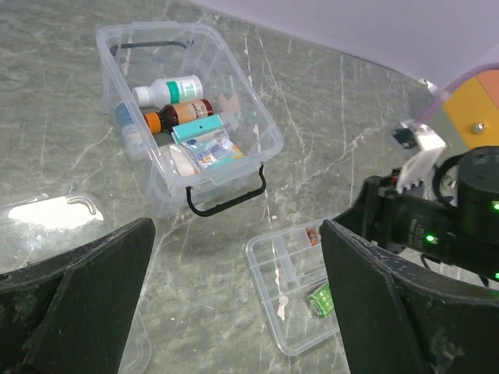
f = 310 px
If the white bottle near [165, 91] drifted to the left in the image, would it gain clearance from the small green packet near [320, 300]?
yes

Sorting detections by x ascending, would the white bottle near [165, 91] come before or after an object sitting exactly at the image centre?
before

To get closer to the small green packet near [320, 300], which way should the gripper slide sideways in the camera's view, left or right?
right

